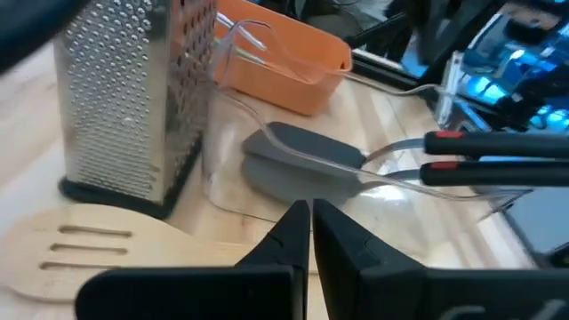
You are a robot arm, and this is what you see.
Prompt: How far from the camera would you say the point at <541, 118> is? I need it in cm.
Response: 63.1 cm

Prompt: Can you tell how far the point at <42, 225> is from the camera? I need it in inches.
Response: 7.2 in

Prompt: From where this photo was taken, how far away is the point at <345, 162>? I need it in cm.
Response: 28.7 cm

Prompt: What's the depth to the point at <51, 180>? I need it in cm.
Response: 20.8 cm

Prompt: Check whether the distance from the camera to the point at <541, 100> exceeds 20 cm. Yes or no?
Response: Yes

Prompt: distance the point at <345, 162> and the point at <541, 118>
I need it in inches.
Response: 24.5 in

